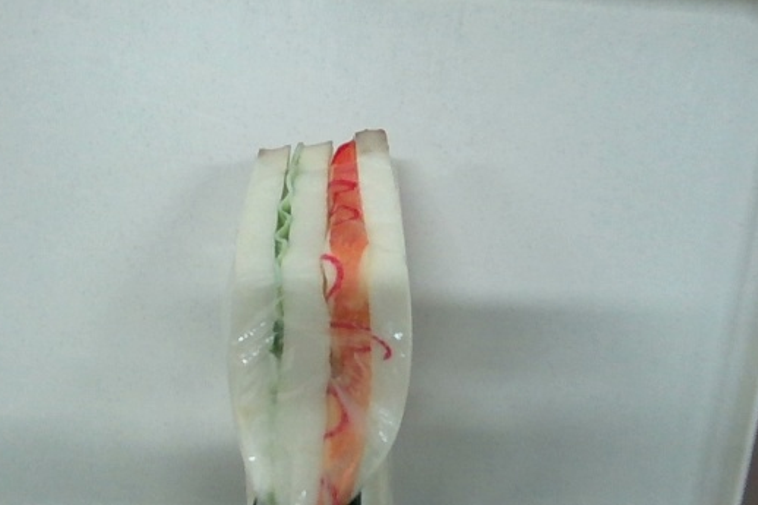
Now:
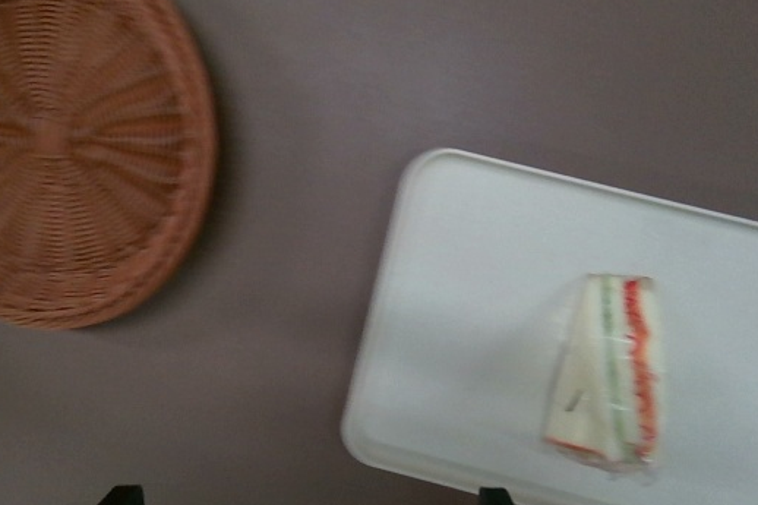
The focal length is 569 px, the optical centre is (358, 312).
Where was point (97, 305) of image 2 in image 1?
out of view
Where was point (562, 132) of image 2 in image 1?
out of view
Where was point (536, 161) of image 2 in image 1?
out of view
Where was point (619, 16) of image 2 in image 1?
out of view
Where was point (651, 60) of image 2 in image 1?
out of view
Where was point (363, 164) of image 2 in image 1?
out of view
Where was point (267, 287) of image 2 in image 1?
out of view
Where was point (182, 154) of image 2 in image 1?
out of view
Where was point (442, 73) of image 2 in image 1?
out of view
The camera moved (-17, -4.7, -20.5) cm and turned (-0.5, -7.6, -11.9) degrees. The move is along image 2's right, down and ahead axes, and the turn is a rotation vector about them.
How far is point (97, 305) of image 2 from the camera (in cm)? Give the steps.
In image 1: out of view, so can't triangulate
Depth: about 43.4 cm
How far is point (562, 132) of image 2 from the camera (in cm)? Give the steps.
In image 1: out of view, so can't triangulate
Depth: about 41.5 cm
